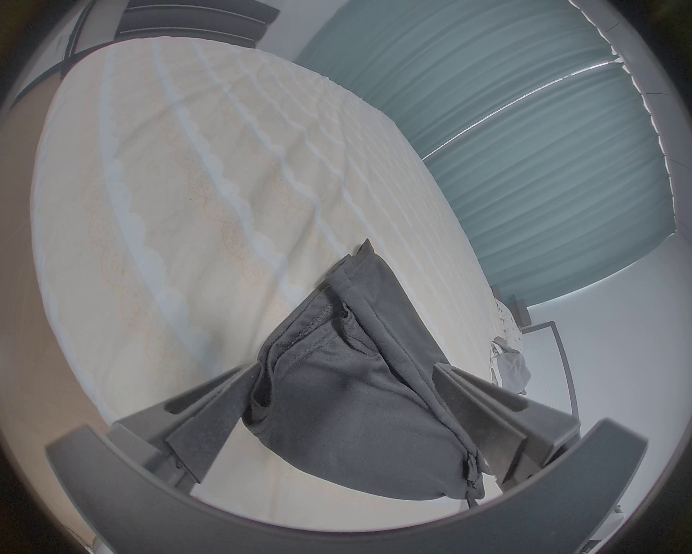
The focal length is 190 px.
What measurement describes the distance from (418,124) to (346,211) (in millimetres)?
1484

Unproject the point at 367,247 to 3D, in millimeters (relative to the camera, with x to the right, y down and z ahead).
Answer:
(25, -34, 216)

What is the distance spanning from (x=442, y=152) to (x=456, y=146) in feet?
0.364

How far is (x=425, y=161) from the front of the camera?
1239mm

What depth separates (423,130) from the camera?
112.1cm

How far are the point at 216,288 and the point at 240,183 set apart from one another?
93 mm

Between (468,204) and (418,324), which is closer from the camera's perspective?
(418,324)

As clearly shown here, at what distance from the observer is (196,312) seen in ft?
0.300

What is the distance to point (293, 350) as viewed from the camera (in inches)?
4.87

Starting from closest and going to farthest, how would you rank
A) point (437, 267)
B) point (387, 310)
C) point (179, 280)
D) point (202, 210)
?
point (179, 280), point (202, 210), point (387, 310), point (437, 267)

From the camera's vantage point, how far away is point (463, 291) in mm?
514

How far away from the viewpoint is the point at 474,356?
418 millimetres

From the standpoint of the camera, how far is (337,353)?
147mm

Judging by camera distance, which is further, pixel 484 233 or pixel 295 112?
pixel 484 233

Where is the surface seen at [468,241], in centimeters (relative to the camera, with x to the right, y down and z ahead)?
(79.2, -23.0, 106.5)

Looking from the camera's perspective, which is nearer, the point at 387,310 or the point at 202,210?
the point at 202,210

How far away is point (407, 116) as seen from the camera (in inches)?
43.93

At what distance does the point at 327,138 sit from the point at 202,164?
230 millimetres

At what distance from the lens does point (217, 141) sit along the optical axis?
0.130m

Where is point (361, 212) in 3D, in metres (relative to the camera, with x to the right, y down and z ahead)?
(0.022, -0.091, 0.256)

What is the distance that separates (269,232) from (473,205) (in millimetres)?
1581

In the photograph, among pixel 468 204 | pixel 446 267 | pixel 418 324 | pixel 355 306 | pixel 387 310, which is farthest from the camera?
pixel 468 204

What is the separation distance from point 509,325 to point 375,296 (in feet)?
4.422
